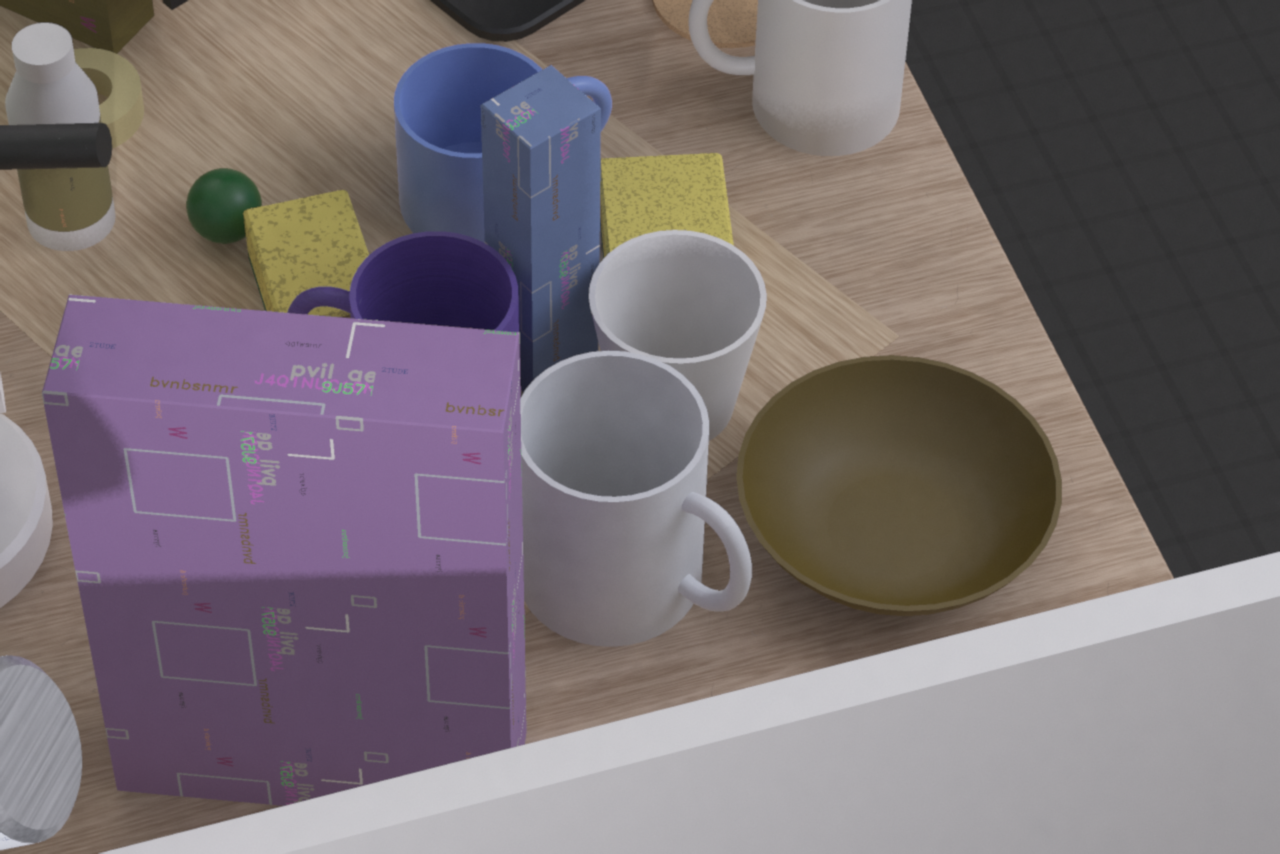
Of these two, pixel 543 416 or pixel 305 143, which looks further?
pixel 305 143

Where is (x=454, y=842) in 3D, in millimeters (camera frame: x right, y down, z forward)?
(-70, 158, 1277)

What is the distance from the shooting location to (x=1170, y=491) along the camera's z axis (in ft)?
9.05

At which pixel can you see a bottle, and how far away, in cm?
[58, 99], 169.9 cm

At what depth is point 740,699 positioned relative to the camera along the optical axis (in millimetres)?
1293

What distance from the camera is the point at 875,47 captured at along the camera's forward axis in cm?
177.3

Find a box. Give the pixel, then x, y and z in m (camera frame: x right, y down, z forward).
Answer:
[291,543], at (-0.145, 0.048, 1.401)

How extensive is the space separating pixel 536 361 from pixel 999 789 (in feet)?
1.36

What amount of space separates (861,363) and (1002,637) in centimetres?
38.7

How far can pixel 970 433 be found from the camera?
1683mm

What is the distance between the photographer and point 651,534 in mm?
1558

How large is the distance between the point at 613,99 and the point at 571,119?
0.898 ft

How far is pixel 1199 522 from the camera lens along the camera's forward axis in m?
2.74

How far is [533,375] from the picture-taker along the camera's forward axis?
5.572 feet

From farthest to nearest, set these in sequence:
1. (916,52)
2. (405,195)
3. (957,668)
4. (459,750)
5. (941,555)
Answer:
(916,52) → (405,195) → (941,555) → (459,750) → (957,668)

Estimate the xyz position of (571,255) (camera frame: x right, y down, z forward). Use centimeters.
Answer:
(-3.4, -8.4, 165.2)

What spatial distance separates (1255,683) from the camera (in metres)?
1.38

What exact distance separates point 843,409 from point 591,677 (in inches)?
7.72

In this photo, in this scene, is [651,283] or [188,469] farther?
[651,283]
